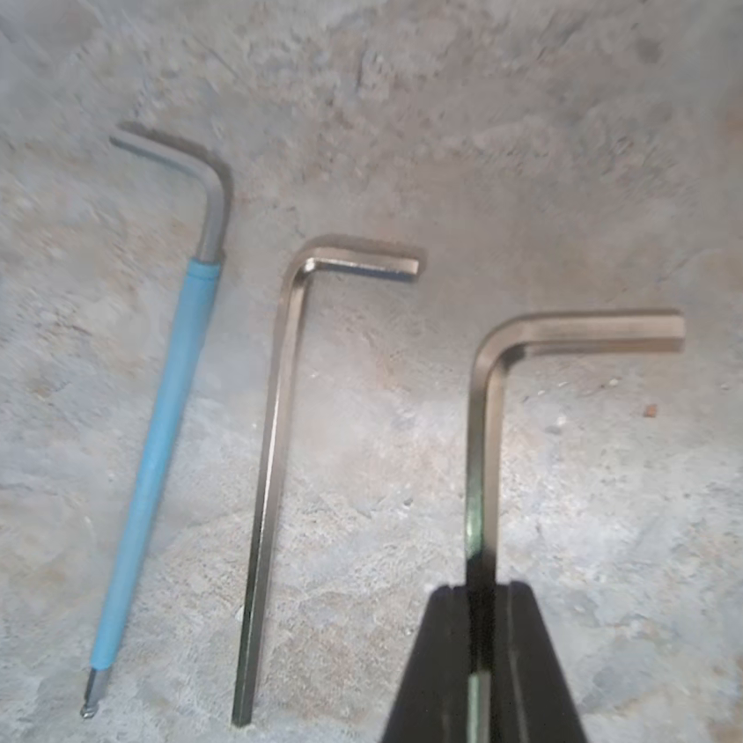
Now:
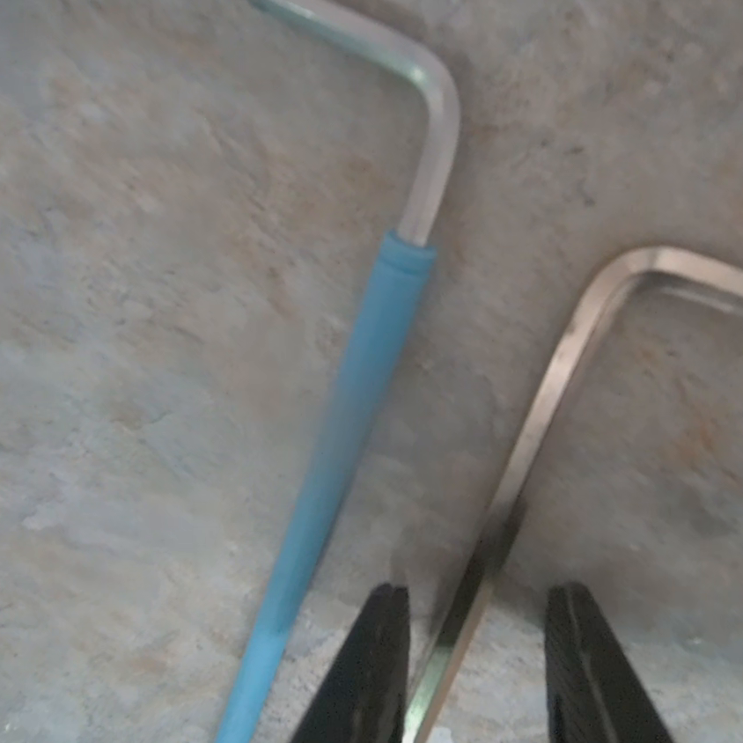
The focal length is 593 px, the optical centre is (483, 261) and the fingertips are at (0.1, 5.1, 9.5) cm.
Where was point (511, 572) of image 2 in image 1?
[290, 469]
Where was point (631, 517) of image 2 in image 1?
[355, 422]
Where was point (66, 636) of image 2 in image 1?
out of view
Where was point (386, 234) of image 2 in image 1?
[191, 259]
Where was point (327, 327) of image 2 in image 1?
[165, 319]
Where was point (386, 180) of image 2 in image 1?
[192, 230]
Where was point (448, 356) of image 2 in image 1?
[236, 330]
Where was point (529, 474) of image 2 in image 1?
[289, 400]
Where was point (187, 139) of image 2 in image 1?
[79, 215]
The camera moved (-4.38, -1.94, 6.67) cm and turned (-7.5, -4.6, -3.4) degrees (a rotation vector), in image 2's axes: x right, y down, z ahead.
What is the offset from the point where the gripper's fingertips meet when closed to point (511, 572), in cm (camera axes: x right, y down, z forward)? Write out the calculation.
Same point in image 1: (290, 469)
Lens distortion: small
With the camera's turn undone = (290, 469) rotated by (7.5, 4.6, 3.4) degrees = (338, 372)
Parallax in y = 372 - 572 = -200 px
Pixels from centre = 372 - 261 = 111 px
Depth = (focal length × move down - pixels from centre × move ahead) / parallax = (593 × (-1.94) - 111 × 6.67) / (-200) = (-1150.42 - 740.37) / (-200) = -1890.79 / (-200) = 9.5 cm
Right of the camera ≈ 0.5 cm
Down from the camera ≈ 4.6 cm
From the fingertips = (right, down, depth) - fingertips = (0.5, 4.6, 9.5) - (0.1, 5.1, 9.5) = (0.4, -0.5, 0.0) cm
Between the fingers? yes
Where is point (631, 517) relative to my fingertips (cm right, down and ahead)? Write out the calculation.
Same point in image 1: (355, 422)
Lens distortion: small
With the camera's turn undone = (355, 422) rotated by (7.5, 4.6, 3.4) degrees = (400, 333)
Parallax in x = 400 - 631 = -231 px
Pixels from centre = 400 - 483 = -83 px
Depth = (focal length × move right - pixels from centre × move ahead) / parallax = (593 × (-4.38) - (-83) × 6.67) / (-231) = (-2597.34 - (-553.61)) / (-231) = -2043.73 / (-231) = 8.8 cm
Right of the camera ≈ 2.2 cm
Down from the camera ≈ 3.6 cm
From the fingertips = (right, down, depth) - fingertips = (2.2, 3.6, 8.8) - (0.1, 5.1, 9.5) = (2.1, -1.5, -0.7) cm
Between the fingers? maybe
